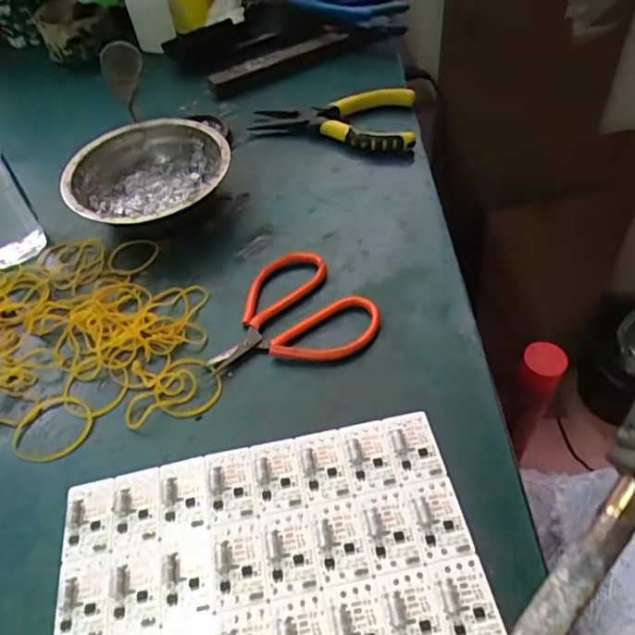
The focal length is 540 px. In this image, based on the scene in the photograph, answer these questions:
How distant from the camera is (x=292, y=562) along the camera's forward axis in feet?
0.866

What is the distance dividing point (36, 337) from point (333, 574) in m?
0.253

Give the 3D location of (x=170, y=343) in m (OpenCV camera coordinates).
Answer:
(-0.096, 0.017, 0.350)

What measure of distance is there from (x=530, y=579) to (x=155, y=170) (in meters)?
0.394

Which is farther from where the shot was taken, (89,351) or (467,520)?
(89,351)

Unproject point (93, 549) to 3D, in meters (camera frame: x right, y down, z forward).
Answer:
(-0.115, 0.119, 0.276)

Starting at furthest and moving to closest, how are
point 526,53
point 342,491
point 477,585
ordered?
point 526,53
point 342,491
point 477,585

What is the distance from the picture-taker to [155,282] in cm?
39.1

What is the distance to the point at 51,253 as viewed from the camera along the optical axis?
1.361 feet

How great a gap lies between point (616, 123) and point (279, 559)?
2.471 feet

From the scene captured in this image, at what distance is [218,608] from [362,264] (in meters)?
0.237

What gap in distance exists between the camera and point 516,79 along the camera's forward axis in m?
0.748

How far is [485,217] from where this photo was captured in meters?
0.859

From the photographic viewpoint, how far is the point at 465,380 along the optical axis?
328 millimetres

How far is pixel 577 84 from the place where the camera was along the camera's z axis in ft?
2.486

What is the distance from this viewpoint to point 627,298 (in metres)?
1.027

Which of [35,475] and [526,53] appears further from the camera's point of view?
[526,53]

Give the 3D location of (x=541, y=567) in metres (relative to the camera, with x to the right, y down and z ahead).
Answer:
(0.106, 0.119, 0.255)

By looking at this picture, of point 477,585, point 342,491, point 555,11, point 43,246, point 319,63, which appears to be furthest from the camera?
point 555,11

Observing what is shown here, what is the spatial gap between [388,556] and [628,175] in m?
0.777

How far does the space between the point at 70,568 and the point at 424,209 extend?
328 millimetres

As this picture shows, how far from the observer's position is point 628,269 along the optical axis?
0.982 m

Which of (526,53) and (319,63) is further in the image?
(526,53)
